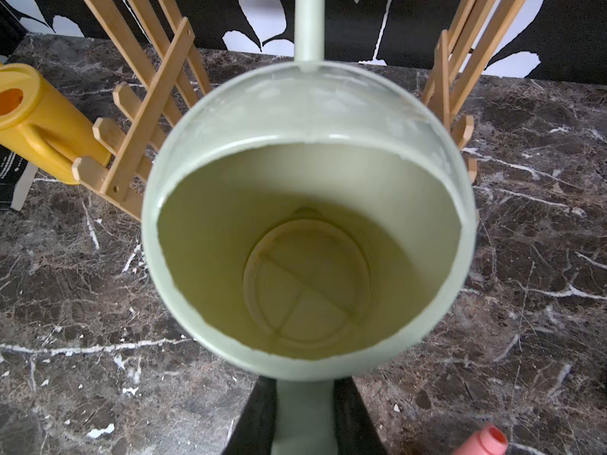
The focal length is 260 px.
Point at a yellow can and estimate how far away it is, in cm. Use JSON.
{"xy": [11, 106], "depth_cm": 31.5}
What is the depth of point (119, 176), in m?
0.229
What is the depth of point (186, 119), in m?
0.092
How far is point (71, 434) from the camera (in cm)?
28.6
